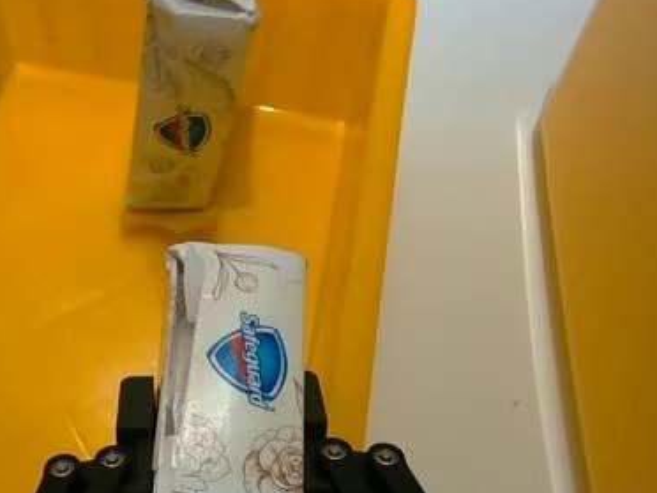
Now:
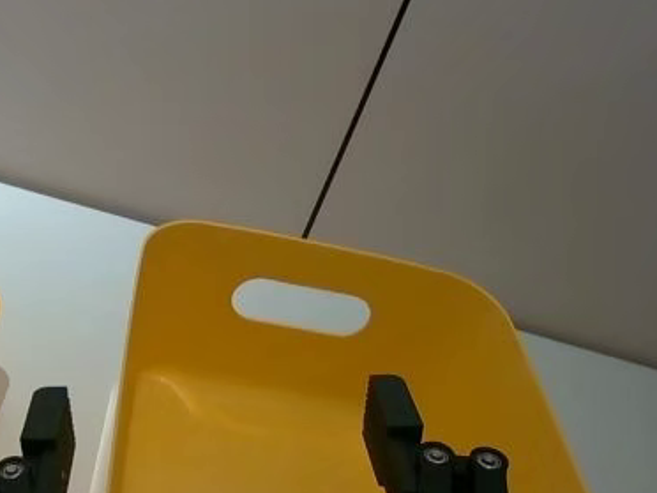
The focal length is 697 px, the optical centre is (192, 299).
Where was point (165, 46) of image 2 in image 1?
out of view
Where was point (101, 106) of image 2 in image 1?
out of view
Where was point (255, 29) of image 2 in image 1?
out of view
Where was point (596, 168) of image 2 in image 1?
out of view
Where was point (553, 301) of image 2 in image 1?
out of view
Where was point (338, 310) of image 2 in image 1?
out of view
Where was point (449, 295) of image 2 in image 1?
out of view
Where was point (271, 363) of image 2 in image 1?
out of view
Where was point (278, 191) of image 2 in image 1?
out of view
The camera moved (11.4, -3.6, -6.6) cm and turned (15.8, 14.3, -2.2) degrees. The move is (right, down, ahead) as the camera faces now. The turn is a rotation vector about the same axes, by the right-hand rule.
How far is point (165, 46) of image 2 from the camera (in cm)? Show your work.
In image 1: out of view, so can't triangulate
Estimated depth ≈ 45.9 cm
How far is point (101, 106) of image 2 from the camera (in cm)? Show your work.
In image 1: out of view, so can't triangulate
Estimated depth ≈ 49.6 cm
